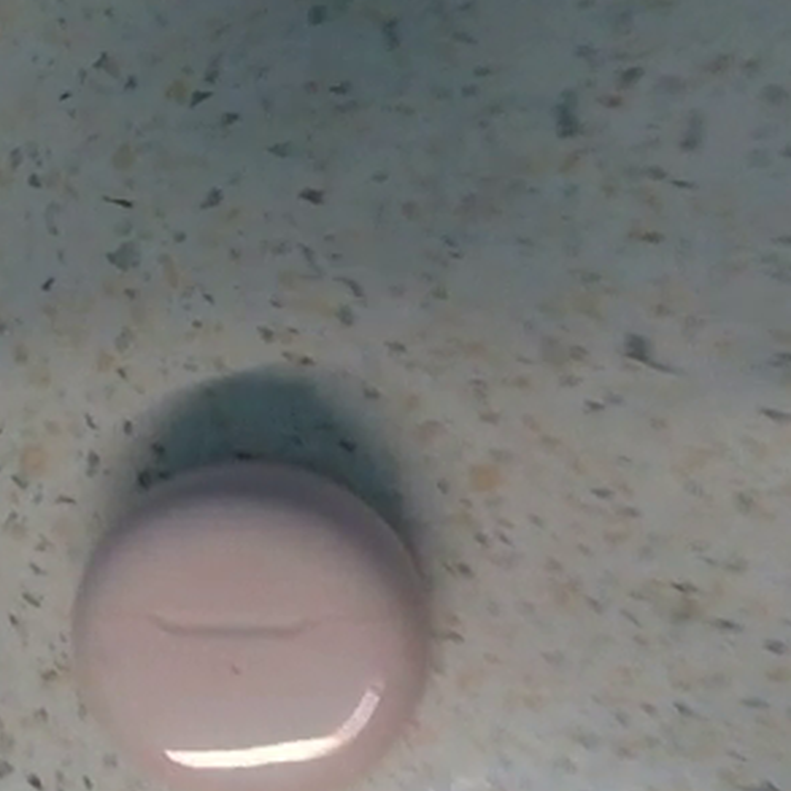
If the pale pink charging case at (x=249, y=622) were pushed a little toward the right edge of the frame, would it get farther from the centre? no
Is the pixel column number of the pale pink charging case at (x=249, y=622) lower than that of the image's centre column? yes
